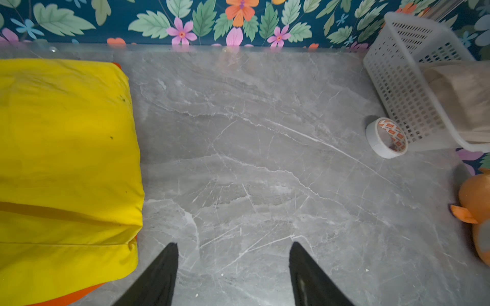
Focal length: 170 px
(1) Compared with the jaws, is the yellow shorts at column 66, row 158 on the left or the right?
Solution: left
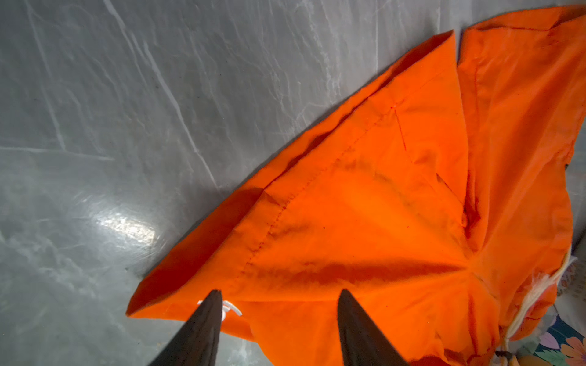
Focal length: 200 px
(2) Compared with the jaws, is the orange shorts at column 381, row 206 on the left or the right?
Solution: right
